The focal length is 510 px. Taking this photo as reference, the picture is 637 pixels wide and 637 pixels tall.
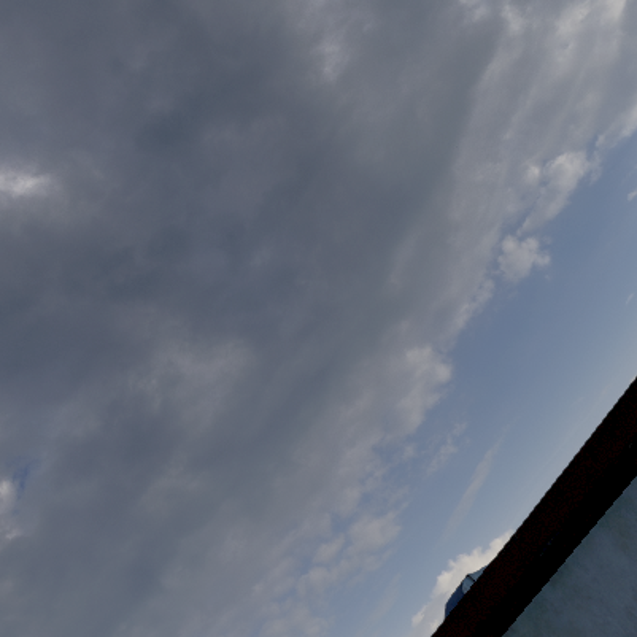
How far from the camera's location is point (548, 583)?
3085 millimetres

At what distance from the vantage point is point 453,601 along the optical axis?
6.08 m

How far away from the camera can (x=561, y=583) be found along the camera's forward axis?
304 centimetres

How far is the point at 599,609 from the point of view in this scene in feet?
9.59

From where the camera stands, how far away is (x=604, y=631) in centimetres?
290

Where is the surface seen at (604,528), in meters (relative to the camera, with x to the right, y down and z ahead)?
(1.53, 1.14, 2.95)

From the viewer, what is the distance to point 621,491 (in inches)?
113

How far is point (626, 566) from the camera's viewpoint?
9.42 feet

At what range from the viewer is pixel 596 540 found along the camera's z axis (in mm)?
2966

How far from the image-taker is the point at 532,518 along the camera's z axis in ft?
10.1
